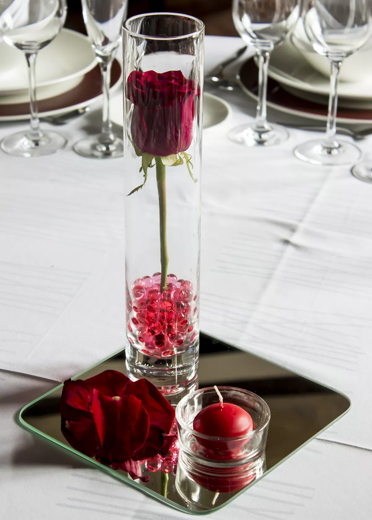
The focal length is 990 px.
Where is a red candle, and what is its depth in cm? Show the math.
Pixel: (223, 426)
Opposite edges: (199, 411), (246, 441)
Span in the image = sqrt((246 - 199)^2 + (441 - 411)^2) = 56 px
Actual span ≈ 3.9 cm
Distance = focal length * actual span / span in the image = 990 * 3.9 / 56 = 68.9 cm
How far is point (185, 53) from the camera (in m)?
0.69
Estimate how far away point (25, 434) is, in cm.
74.0
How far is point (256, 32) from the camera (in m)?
1.19
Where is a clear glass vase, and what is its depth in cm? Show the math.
Pixel: (163, 197)
Opposite edges: (160, 13), (170, 400)
Span in the image = sqrt((170 - 160)^2 + (400 - 13)^2) = 387 px
Actual span ≈ 28.4 cm
Distance = focal length * actual span / span in the image = 990 * 28.4 / 387 = 72.7 cm
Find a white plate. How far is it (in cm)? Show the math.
Pixel: (209, 110)
Opposite edges: (110, 110), (230, 110)
Span in the image = 230 - 110 = 120 px
Actual span ≈ 15.8 cm
Distance = focal length * actual span / span in the image = 990 * 15.8 / 120 = 130.3 cm
